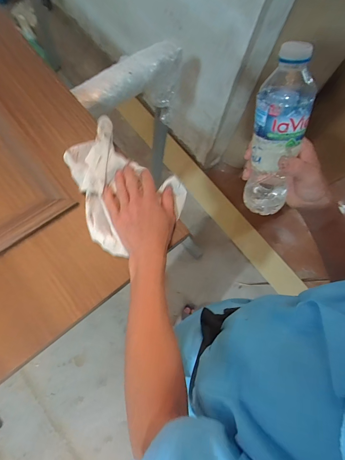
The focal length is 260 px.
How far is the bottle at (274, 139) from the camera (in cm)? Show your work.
Opposite edges: (300, 41), (252, 212)
Real size ~ 23.8 cm
Apparent size = sqrt((300 - 252)**2 + (212 - 41)**2) = 178 px
Depth = focal length * real size / apparent size = 260 * 23.8 / 178 = 34.8 cm
